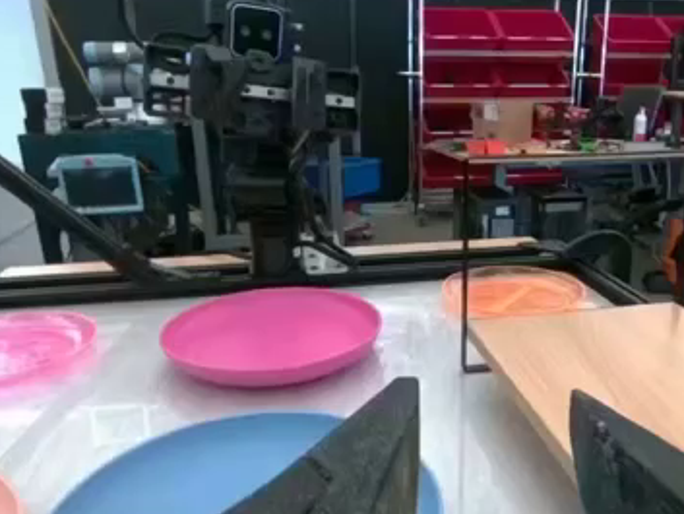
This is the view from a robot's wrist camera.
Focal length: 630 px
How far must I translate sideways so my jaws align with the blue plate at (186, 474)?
14.7 cm to the left
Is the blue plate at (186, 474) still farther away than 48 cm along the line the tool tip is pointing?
no
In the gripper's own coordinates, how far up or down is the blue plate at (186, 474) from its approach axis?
16.6 cm down
